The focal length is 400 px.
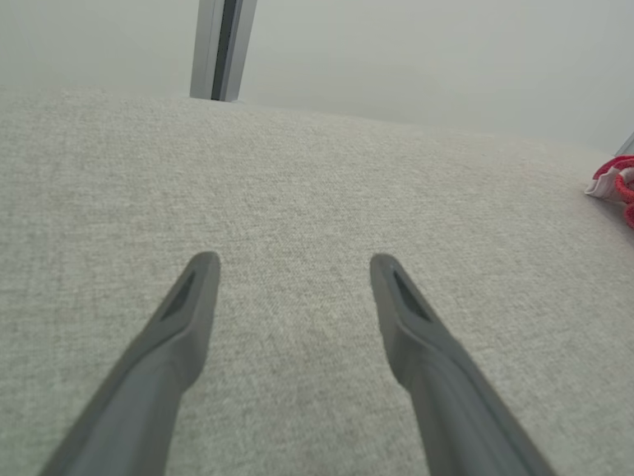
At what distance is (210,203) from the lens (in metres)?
0.159

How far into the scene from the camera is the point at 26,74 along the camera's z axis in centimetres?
44.1

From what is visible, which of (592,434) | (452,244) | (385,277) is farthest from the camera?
(452,244)

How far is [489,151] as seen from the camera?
32.4 centimetres

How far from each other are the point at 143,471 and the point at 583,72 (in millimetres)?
1015

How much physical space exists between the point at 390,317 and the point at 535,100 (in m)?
0.892

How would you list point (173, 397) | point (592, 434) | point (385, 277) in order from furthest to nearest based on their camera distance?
point (592, 434) → point (385, 277) → point (173, 397)

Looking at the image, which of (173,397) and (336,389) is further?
(336,389)

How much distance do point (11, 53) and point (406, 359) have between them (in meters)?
0.542

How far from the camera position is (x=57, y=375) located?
0.092m

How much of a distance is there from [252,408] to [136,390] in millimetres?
40

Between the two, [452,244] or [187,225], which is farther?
[452,244]

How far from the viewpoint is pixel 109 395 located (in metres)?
0.065

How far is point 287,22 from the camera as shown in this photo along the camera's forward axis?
0.528m

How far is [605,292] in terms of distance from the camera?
194mm

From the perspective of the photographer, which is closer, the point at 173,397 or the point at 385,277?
the point at 173,397

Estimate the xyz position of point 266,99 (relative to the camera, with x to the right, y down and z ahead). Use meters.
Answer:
(-0.074, -0.204, 0.589)

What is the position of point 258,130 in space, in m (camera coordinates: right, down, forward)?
(-0.034, -0.062, 0.230)

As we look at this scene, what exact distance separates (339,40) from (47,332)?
1.877ft

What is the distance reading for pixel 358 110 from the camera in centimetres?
66.1

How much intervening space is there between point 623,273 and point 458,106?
595mm

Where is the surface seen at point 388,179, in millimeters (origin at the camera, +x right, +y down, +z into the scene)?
(39, -32, 222)

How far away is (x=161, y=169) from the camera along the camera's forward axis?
0.170m
